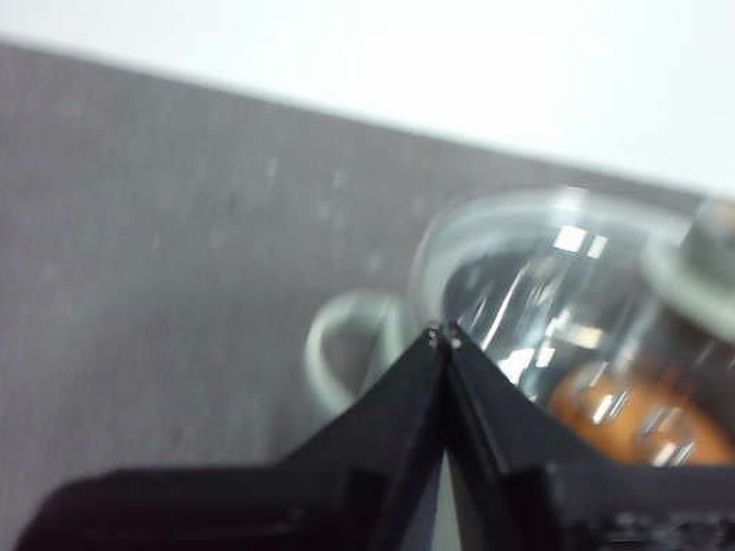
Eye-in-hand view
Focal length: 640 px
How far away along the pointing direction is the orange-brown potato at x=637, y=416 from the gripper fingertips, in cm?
12.3 cm.
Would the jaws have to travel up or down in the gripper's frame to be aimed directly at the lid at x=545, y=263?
Down.
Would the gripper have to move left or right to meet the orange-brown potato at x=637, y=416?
Right.
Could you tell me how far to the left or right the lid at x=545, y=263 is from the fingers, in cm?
Right 5.6 cm.
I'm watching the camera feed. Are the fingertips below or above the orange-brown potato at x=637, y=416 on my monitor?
Above.
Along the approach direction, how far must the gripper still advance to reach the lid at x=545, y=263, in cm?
20.0 cm.
